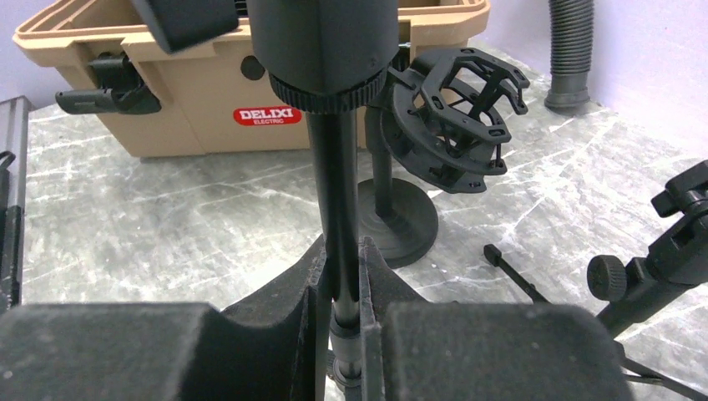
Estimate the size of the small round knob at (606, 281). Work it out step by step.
True span ≈ 2.1 cm
Opposite edges: (606, 256), (606, 300)
Apparent span = 300 - 256 = 44 px
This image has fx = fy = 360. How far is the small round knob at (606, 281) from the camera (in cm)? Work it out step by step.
Distance from the camera = focal length × true span / apparent span = 360 × 2.1 / 44 = 17.2 cm
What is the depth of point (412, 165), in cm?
22.9
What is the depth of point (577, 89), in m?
0.459
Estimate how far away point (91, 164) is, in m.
0.482
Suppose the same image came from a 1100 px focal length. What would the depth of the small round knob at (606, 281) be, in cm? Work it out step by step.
Distance from the camera = focal length × true span / apparent span = 1100 × 2.1 / 44 = 52.5 cm
